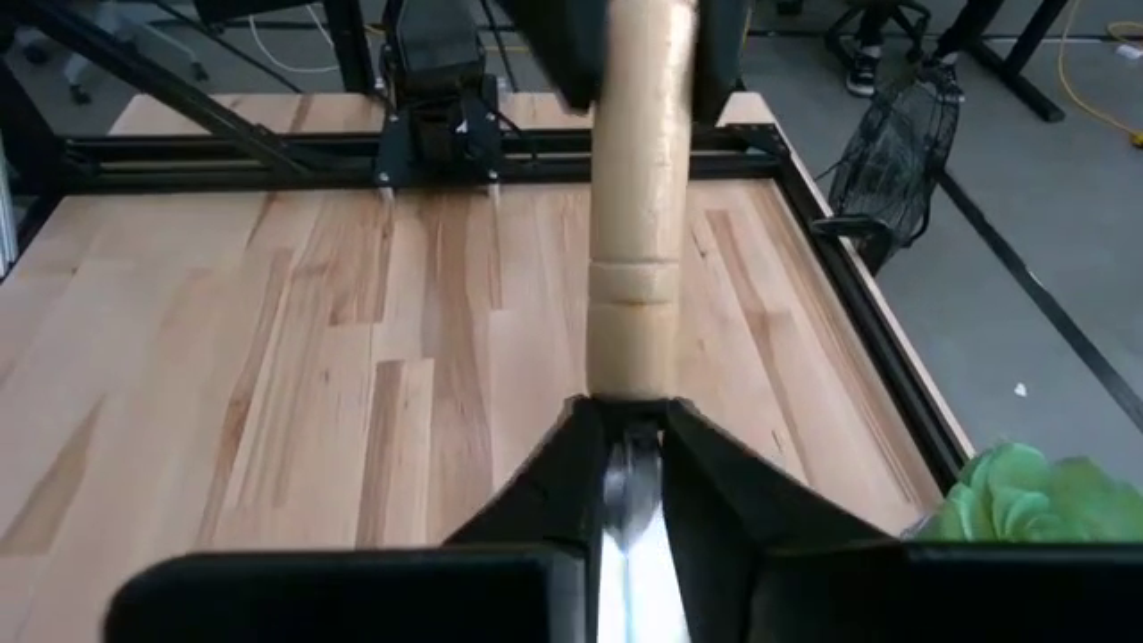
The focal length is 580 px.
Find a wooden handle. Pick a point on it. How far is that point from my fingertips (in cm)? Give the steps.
Where the fingertips would meet: at (638, 421), depth ≈ 10.9 cm
Wooden handle: at (640, 134), depth ≈ 9.5 cm
Forward = object depth - fingertip depth = 9.5 - 10.9 = -1.4 cm
Right of the fingertips ≈ -0.1 cm
Down from the fingertips ≈ -4.9 cm
Total distance = √(forward² + right² + down²) = √((-1.4)² + (-0.1)² + (-4.9)²) = 5.1 cm
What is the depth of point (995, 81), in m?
2.615
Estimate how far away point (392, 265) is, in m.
0.521
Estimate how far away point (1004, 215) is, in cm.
200.3
